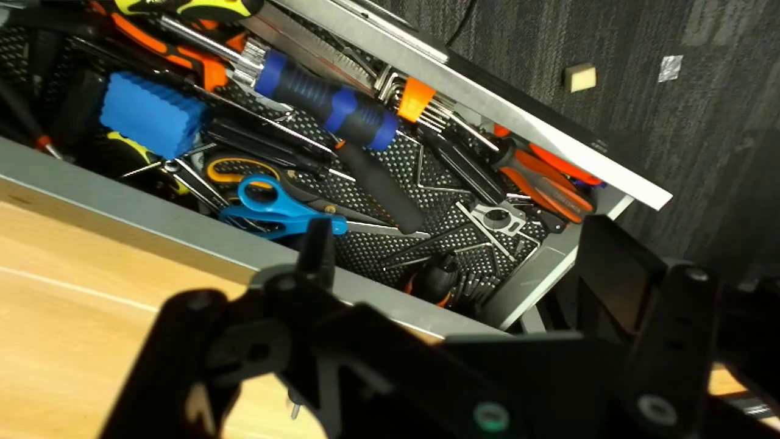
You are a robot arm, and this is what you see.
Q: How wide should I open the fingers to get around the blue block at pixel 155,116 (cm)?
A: Maybe 4.9cm.
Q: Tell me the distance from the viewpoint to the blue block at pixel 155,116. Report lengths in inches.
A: Its depth is about 13.5in.
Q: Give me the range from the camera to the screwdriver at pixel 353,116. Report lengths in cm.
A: 34.3cm, roughly.
